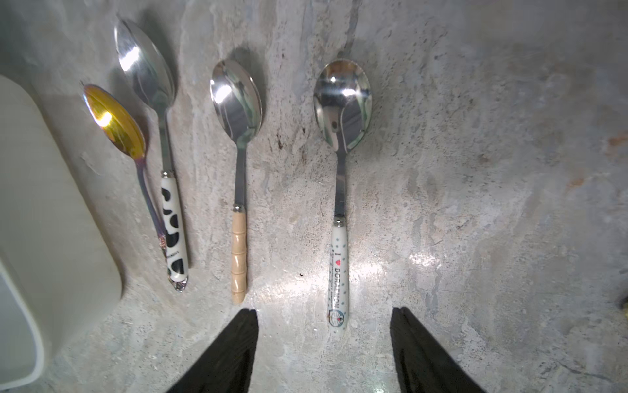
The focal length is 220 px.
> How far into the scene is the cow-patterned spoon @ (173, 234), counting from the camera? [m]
0.175 m
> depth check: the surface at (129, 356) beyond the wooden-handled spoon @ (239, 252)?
Yes
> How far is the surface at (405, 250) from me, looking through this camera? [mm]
151 mm
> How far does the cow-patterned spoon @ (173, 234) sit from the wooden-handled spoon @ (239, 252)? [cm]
5.6 cm
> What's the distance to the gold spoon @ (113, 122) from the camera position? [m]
0.160 m
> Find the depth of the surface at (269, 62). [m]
0.146 m
